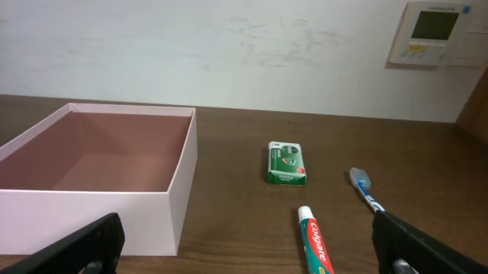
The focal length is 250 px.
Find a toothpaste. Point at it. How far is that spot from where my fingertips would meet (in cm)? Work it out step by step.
Where the fingertips would meet: pixel (241, 226), depth ≈ 9.5 cm
Toothpaste: pixel (316, 251), depth ≈ 25.8 cm
Ahead = object depth - fingertip depth = 25.8 - 9.5 = 16.3 cm
Right of the fingertips ≈ 7.8 cm
Down from the fingertips ≈ 8.6 cm
Straight-line distance = sqrt(ahead^2 + right^2 + down^2) = sqrt(16.3^2 + 7.8^2 + 8.6^2) = 20.0 cm
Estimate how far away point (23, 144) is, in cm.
29.0
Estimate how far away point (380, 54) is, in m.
0.564
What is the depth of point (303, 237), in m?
0.281
